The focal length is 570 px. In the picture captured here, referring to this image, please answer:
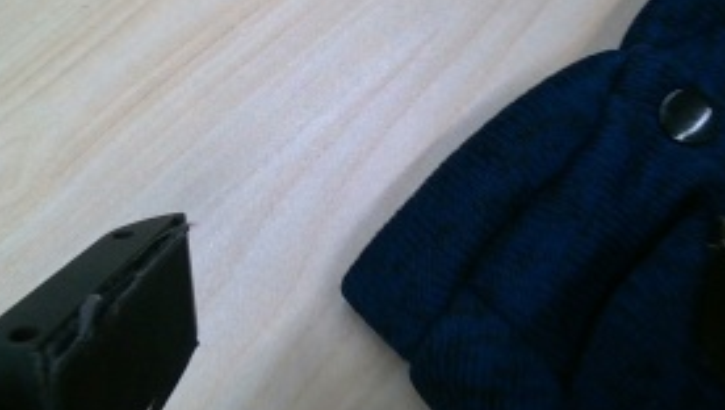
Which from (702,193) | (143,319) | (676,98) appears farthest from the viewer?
(676,98)

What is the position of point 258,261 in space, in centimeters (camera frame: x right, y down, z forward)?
(-2.5, 1.4, 14.0)

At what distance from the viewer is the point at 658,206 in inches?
4.25

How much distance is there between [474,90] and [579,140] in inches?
1.34

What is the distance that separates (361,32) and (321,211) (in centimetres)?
5.2

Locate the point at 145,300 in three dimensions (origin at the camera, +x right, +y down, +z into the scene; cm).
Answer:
(-3.0, 1.4, 8.2)

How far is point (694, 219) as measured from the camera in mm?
99

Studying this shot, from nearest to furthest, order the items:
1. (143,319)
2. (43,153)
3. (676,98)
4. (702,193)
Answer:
(143,319) < (702,193) < (676,98) < (43,153)

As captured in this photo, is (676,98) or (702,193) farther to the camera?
(676,98)

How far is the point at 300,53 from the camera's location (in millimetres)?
157

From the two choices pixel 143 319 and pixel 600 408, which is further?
pixel 600 408

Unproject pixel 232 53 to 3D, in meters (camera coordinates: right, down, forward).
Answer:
(-0.035, -0.041, 0.157)

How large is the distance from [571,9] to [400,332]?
10.3 cm

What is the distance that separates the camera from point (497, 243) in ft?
0.411

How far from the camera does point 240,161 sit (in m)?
0.148

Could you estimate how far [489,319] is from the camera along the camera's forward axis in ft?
0.388

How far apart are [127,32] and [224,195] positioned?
0.183ft

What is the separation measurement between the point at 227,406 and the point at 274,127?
6.9 cm

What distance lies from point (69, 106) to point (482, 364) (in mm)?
123

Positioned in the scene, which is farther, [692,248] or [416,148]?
[416,148]

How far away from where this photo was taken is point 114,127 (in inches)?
5.98

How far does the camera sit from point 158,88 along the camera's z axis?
15.5 centimetres

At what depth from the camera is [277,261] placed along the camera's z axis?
140mm
